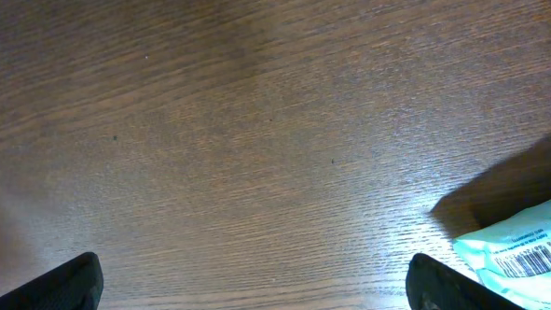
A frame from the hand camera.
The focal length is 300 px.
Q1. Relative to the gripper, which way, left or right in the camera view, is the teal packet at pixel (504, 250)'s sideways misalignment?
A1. Right

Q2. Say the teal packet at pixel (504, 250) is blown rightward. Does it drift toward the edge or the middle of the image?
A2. The edge

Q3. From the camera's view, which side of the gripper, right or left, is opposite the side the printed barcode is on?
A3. Left

